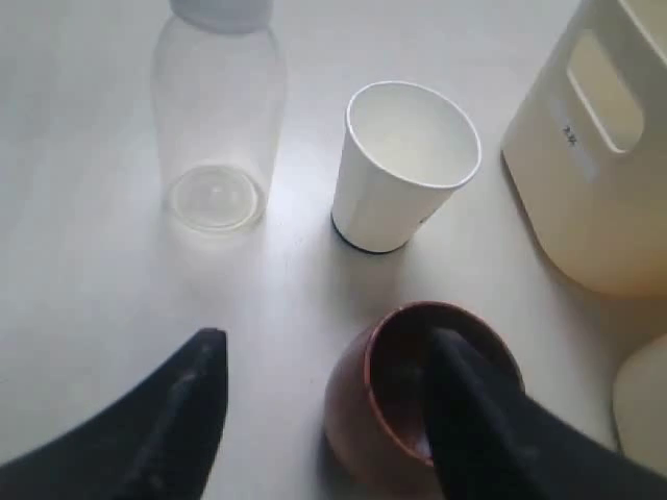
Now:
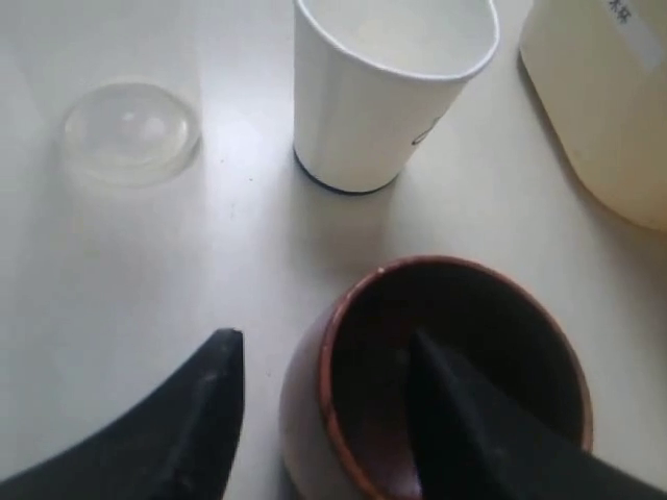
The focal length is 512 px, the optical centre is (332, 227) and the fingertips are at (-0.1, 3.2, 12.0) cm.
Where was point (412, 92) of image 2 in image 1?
[421, 193]
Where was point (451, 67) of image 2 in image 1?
[447, 178]
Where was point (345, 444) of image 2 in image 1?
[380, 412]
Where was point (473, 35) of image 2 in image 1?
[462, 156]
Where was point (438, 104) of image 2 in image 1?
[437, 201]
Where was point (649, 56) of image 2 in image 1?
[589, 171]
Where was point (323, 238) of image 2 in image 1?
[352, 285]
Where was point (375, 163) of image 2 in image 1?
[392, 233]
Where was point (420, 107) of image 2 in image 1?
[425, 202]
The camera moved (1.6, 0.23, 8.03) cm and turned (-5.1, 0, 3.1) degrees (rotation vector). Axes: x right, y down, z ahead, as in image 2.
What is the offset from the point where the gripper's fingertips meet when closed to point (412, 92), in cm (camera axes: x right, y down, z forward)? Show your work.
Match in image 1: (421, 193)
Lens distortion: small
Without the rotation = (421, 193) rotated by (5.1, 0, -3.1) degrees = (419, 142)
Shift in y = 142 - 92 = 50 px
Pixels from centre = 142 - 227 = -85 px
Depth = (focal length * move down - pixels from centre * move ahead) / shift = (512 * 0.23 - (-85) * 8.03) / 50 = (117.76 - (-682.55)) / 50 = 800.31 / 50 = 16.0 cm
Right of the camera = (x - centre x) * depth / focal length = (412 - 332) * 16.0 / 512 = 2.5 cm
Down from the camera = (y - centre y) * depth / focal length = (92 - 227) * 16.0 / 512 = -4.2 cm
From the fingertips = (right, down, depth) - fingertips = (2.5, -4.2, 16.0) - (-0.1, 3.2, 12.0) = (2.6, -7.4, 4.0) cm
If I closed now, would that point be between the fingertips? no
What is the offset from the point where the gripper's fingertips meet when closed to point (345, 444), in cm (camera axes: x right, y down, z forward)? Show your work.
Match in image 1: (380, 412)
Lens distortion: small
Without the rotation = (380, 412) rotated by (5.1, 0, -3.1) degrees = (387, 359)
Shift in y = 359 - 444 = -85 px
Pixels from centre = 359 - 227 = 132 px
Depth = (focal length * move down - pixels from centre * move ahead) / shift = (512 * 0.23 - 132 * 8.03) / (-85) = (117.76 - 1059.96) / (-85) = -942.2 / (-85) = 11.1 cm
Right of the camera = (x - centre x) * depth / focal length = (345 - 332) * 11.1 / 512 = 0.3 cm
Down from the camera = (y - centre y) * depth / focal length = (444 - 227) * 11.1 / 512 = 4.7 cm
From the fingertips = (right, down, depth) - fingertips = (0.3, 4.7, 11.1) - (-0.1, 3.2, 12.0) = (0.4, 1.5, -0.9) cm
If I closed now, would that point be between the fingertips? maybe
